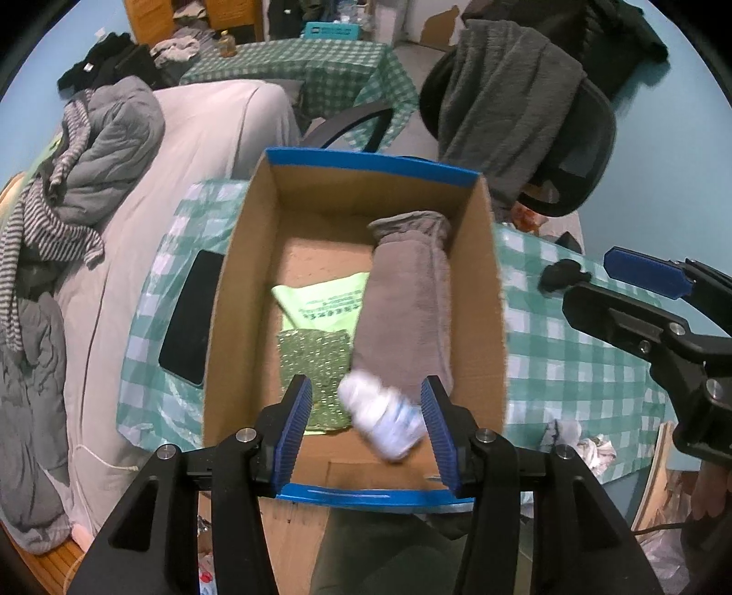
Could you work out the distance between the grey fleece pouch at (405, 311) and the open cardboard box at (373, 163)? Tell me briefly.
Somewhere around 15.0 cm.
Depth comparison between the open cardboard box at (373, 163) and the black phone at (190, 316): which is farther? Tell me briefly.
The black phone.
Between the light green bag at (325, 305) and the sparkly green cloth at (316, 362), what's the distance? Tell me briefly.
Best guess: 6.8 cm.
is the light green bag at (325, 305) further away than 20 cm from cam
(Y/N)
Y
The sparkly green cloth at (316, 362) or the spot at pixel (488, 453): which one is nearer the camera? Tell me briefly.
The spot at pixel (488, 453) is closer to the camera.
